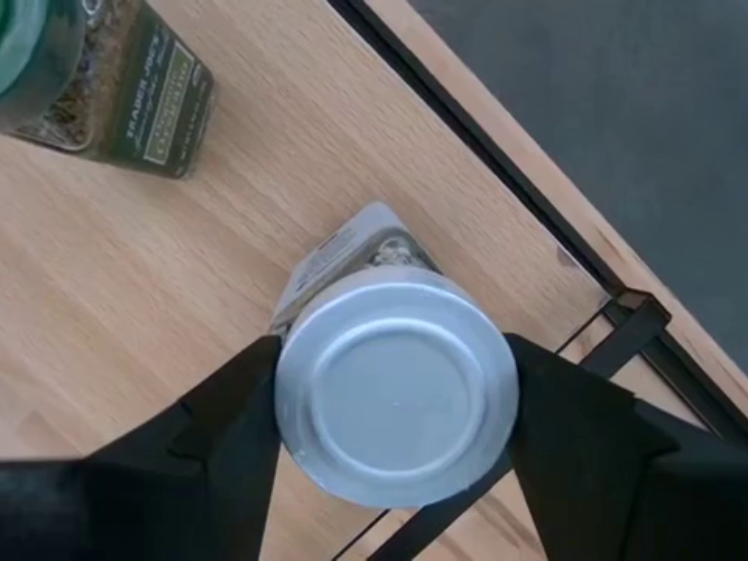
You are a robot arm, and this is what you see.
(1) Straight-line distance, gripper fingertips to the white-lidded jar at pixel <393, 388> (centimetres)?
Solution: ~2.1 cm.
